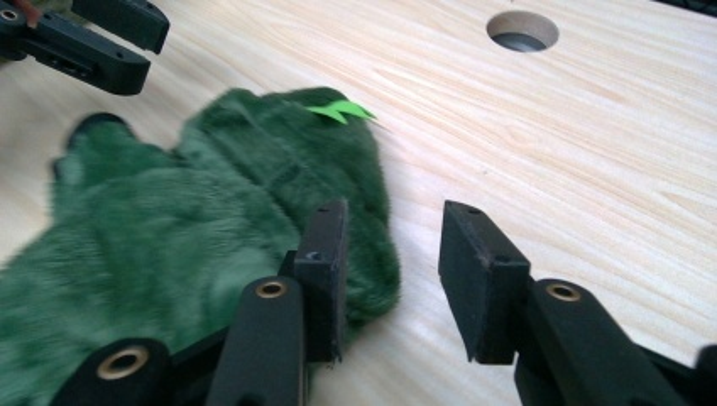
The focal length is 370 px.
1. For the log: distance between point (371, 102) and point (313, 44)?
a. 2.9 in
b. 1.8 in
a
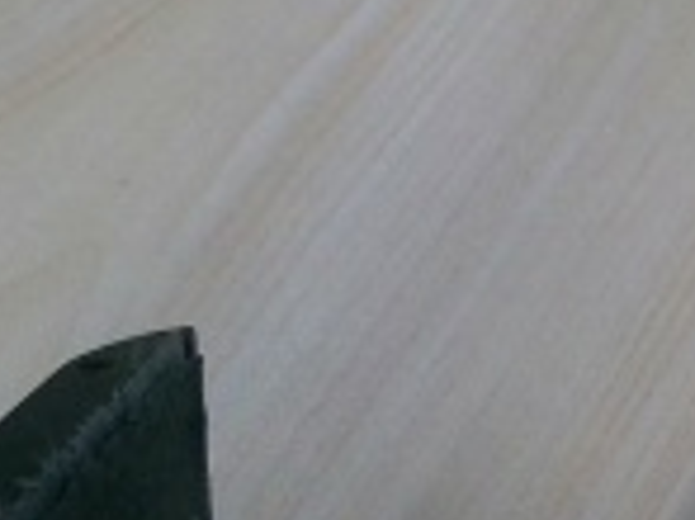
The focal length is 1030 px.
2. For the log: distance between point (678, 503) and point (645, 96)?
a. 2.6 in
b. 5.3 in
a
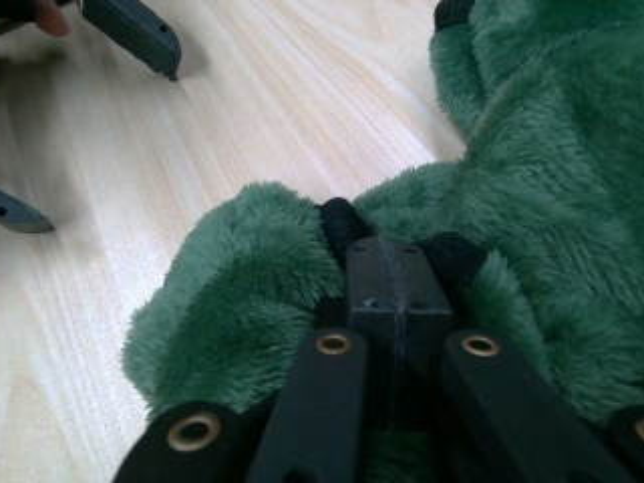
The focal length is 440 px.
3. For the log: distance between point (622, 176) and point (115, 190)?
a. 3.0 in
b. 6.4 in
b
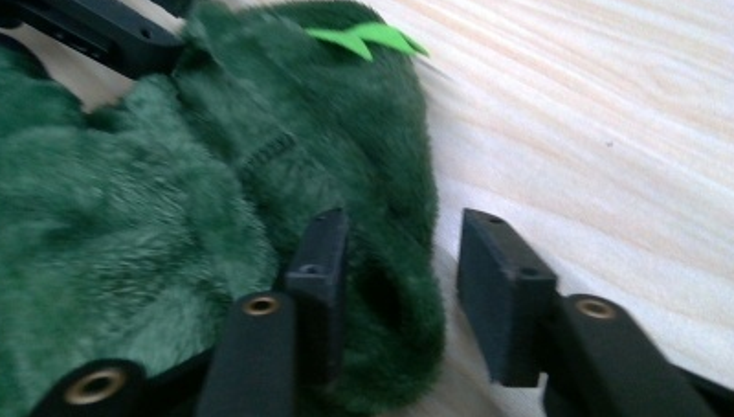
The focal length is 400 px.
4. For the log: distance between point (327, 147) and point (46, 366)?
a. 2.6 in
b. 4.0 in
a
